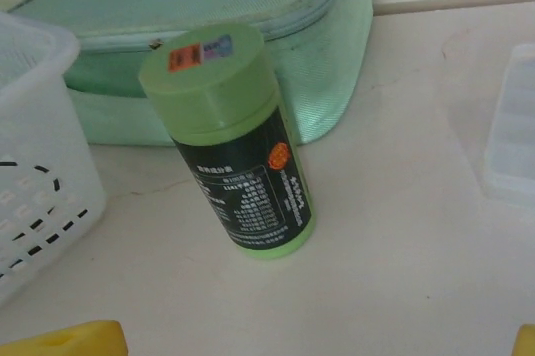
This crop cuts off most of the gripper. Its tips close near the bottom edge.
how far left or right do the fingers have to go to be in line with the green bottle at column 210, row 84
[A] 37 mm to the right
[B] 37 mm to the left
-> [B] 37 mm to the left
Please tell me how far I should go up or down in the gripper frame to center on the green bottle at column 210, row 84.
[A] 48 mm down
[B] 48 mm up
-> [B] 48 mm up
What is the distance that the fingertips are from the white basket at column 50, row 196?
[A] 306 mm
[B] 193 mm
-> [B] 193 mm
